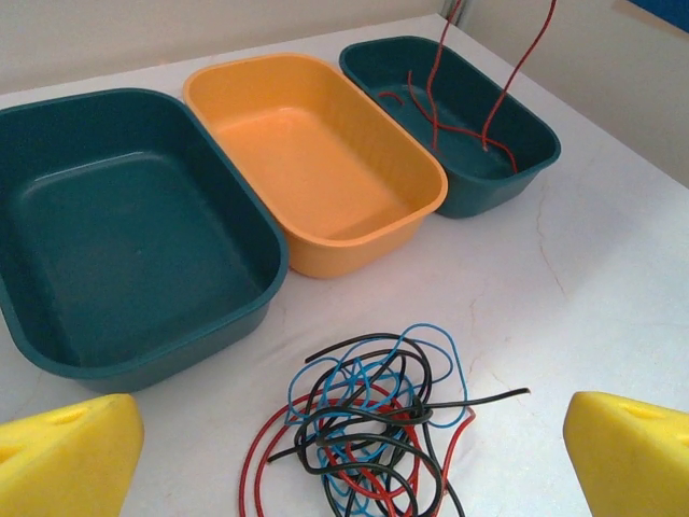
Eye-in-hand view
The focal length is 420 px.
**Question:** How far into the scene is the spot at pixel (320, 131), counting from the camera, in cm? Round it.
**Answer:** 47

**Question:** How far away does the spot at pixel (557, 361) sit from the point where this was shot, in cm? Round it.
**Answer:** 35

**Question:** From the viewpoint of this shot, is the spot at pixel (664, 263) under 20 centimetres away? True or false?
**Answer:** False

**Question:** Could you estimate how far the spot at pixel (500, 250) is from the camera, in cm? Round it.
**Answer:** 42

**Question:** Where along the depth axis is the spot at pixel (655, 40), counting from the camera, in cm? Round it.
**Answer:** 57

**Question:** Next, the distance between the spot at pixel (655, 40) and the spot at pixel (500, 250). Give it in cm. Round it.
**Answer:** 43

